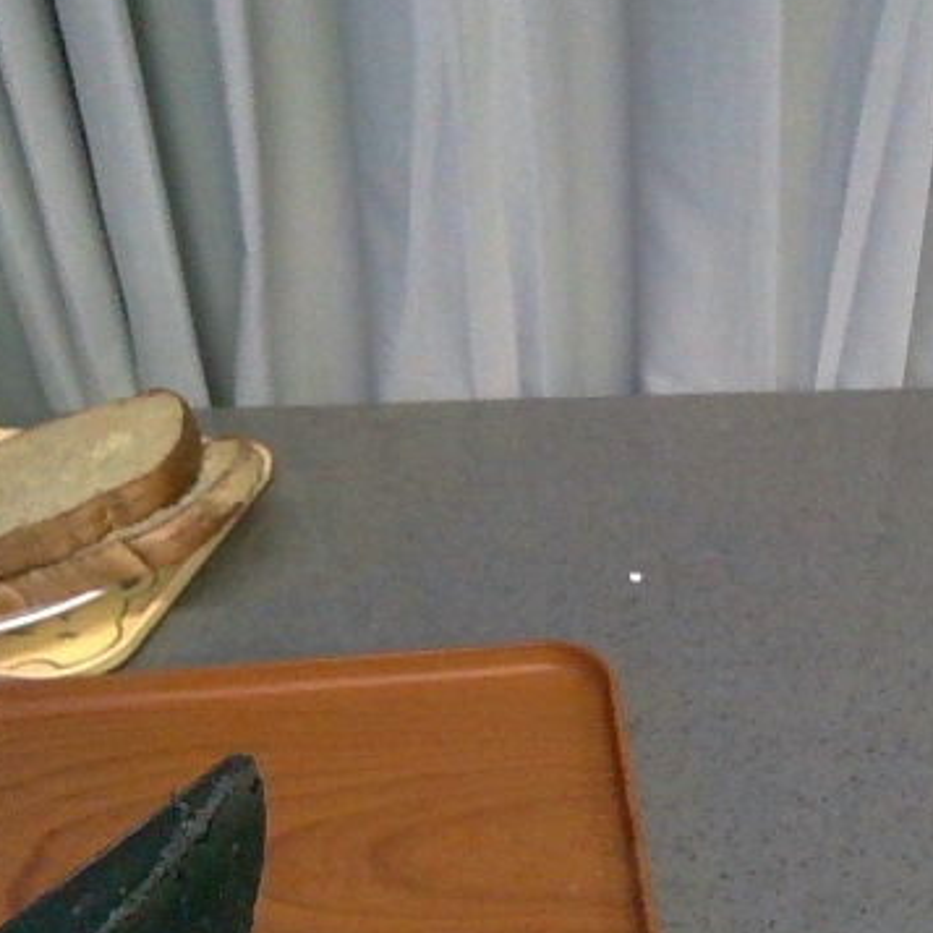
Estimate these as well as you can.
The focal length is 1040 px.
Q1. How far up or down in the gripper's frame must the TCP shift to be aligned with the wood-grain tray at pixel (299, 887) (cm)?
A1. The up/down offset of the wood-grain tray at pixel (299, 887) from the tool axis, in the gripper frame, is 22.2 cm down.

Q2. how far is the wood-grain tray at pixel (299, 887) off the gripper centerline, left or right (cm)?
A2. 12.1 cm left to line up with the wood-grain tray at pixel (299, 887).

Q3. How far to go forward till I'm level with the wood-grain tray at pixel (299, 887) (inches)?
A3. Approx. 7.4 in.

